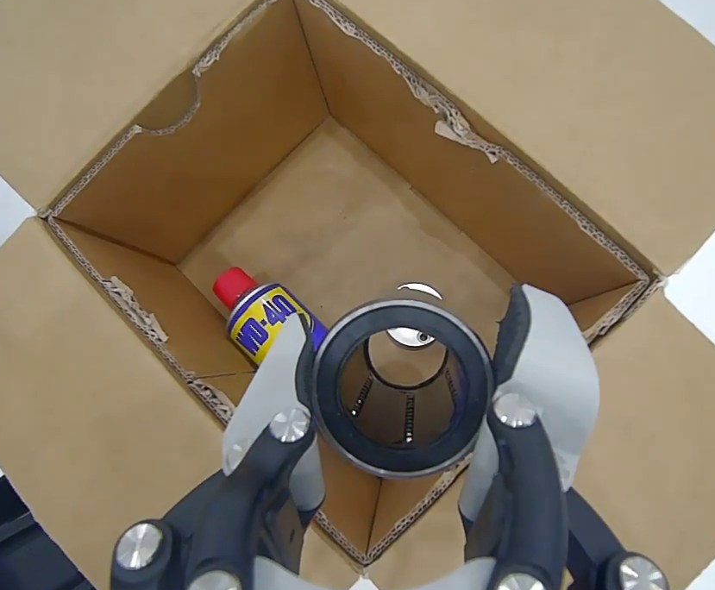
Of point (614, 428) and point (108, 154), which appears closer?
point (614, 428)

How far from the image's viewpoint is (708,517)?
0.19 metres

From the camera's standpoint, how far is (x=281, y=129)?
392 millimetres

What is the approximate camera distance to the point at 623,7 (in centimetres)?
23.1

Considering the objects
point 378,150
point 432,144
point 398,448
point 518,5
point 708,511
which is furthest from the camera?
point 378,150

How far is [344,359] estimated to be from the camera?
11.5cm

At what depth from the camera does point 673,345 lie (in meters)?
0.21

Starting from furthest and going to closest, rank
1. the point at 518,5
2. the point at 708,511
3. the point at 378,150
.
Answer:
the point at 378,150
the point at 518,5
the point at 708,511

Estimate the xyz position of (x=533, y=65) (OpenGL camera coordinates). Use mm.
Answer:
(102, 135, -238)

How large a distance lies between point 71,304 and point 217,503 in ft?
0.78

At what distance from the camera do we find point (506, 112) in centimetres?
23.9

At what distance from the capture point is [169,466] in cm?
23.3

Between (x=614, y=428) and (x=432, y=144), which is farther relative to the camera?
(x=432, y=144)

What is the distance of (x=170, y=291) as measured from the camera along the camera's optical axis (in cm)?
34.8

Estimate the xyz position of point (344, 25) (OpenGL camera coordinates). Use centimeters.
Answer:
(-1.0, 17.4, -27.2)

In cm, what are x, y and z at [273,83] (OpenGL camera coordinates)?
(-6.9, 16.9, -34.1)

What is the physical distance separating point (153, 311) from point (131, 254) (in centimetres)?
8.8

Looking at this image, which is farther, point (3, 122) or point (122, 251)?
point (122, 251)

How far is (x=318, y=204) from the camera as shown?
41.6cm

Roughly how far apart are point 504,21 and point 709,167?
0.15 metres

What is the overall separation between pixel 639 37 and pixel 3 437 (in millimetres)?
449

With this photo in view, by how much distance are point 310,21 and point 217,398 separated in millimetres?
267

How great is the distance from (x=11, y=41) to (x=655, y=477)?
1.548ft
